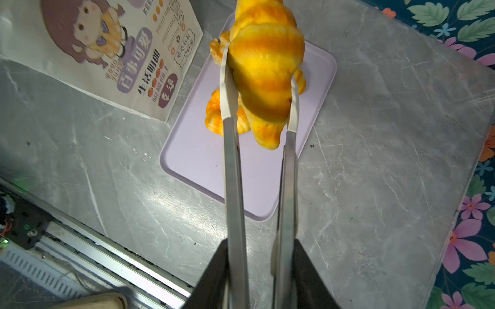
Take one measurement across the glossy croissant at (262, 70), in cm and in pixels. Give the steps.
Actual size: about 5.2 cm
Edges: (236, 84), (304, 51)
Size in pixels = sqrt((304 - 236)^2 + (84 - 51)^2) = 76 px
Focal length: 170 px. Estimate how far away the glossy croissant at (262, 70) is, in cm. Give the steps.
Distance from the camera = focal length * actual size / size in pixels = 170 * 5.2 / 76 = 11.6 cm
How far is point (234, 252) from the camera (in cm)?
7.5
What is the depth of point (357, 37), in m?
0.41
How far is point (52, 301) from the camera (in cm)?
35.0
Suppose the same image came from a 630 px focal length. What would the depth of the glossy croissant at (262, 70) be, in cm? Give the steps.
Distance from the camera = focal length * actual size / size in pixels = 630 * 5.2 / 76 = 43.1 cm
